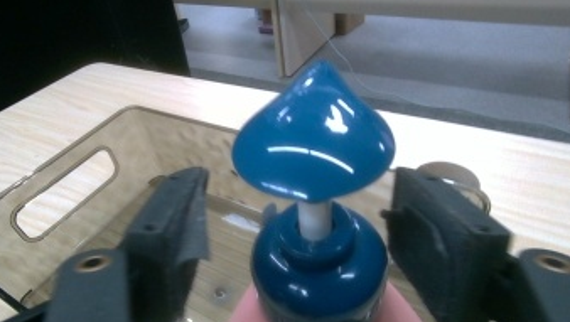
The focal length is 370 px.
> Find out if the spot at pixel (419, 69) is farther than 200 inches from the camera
nope
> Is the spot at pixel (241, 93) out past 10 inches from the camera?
yep
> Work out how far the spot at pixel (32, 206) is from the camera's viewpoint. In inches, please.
12.6
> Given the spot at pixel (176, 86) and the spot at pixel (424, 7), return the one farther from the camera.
spot at pixel (424, 7)
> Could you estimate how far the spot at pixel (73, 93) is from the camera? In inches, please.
19.5
